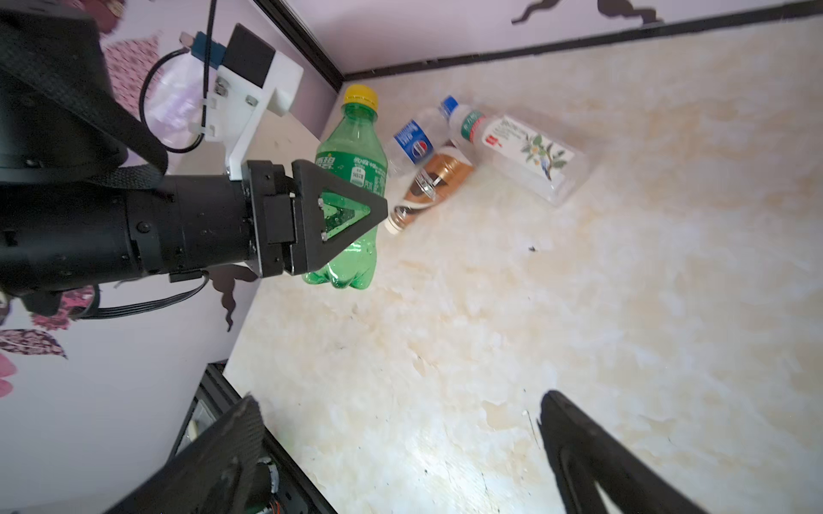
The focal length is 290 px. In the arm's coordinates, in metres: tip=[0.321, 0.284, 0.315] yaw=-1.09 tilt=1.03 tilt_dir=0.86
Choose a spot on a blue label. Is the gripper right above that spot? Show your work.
Blue label: pixel (413, 140)
Where the gripper would land: (536, 395)
Gap right in the picture ≈ -0.107 m
Gap up in the picture ≈ 0.351 m
Picture right, in the arm's axes = (cos(yaw), sin(yaw)) = (cos(-1.09), sin(-1.09)) = (0.462, -0.887)
Picture up, in the arm's axes = (-sin(yaw), cos(yaw)) = (0.887, 0.462)
Move = gap right × picture right + gap up × picture up = -0.107 × (0.462, -0.887) + 0.351 × (0.887, 0.462) = (0.262, 0.257) m
New position = tip + move = (0.321, 0.284) + (0.262, 0.257) = (0.583, 0.541) m
Distance to move = √(0.262² + 0.257²) = 0.367 m
Lined up (within 0.02 m)? 0.367 ≥ 0.02, so no
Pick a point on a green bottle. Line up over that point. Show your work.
Green bottle: pixel (349, 154)
Where the gripper would land: (536, 395)
Gap right in the picture ≈ -0.071 m
Gap up in the picture ≈ 0.168 m
Picture right, in the arm's axes = (cos(yaw), sin(yaw)) = (cos(-1.09), sin(-1.09)) = (0.462, -0.887)
Picture up, in the arm's axes = (-sin(yaw), cos(yaw)) = (0.887, 0.462)
Move = gap right × picture right + gap up × picture up = -0.071 × (0.462, -0.887) + 0.168 × (0.887, 0.462) = (0.116, 0.141) m
New position = tip + move = (0.321, 0.284) + (0.116, 0.141) = (0.437, 0.425) m
Distance to move = √(0.116² + 0.141²) = 0.183 m
Lined up to begin with (within 0.02 m)? 0.183 ≥ 0.02, so no
